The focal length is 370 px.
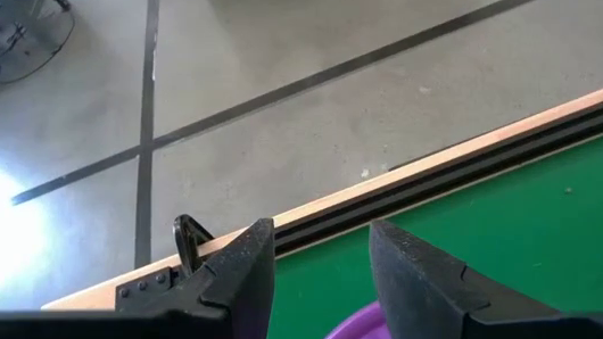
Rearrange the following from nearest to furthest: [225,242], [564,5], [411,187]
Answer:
[411,187] → [225,242] → [564,5]

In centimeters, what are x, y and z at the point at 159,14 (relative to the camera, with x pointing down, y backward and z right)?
(-105.6, -246.7, -96.3)

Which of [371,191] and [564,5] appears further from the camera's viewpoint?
[564,5]

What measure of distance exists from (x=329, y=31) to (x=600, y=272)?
1.758 meters

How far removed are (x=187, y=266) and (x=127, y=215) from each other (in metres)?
1.393

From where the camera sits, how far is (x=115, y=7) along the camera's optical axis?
2.713 m

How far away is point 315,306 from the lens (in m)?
0.321

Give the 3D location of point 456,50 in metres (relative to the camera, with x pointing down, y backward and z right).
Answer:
(-0.495, -1.550, 0.646)

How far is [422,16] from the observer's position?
5.675 feet

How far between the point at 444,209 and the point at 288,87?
1464mm

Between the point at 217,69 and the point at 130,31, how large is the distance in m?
0.973

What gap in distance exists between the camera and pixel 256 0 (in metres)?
2.208

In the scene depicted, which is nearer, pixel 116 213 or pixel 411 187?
pixel 411 187

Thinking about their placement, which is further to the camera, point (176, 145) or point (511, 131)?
point (176, 145)

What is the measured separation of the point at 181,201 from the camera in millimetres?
1524

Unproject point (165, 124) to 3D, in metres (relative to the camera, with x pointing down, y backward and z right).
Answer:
(-0.227, -1.841, -0.687)

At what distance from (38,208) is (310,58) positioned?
5.046 feet

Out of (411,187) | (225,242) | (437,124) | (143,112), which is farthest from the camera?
(143,112)

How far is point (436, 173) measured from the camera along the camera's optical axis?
343mm

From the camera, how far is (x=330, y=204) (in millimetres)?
357

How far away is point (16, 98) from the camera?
2436mm

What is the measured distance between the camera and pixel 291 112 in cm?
162.9

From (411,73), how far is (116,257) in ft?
4.691
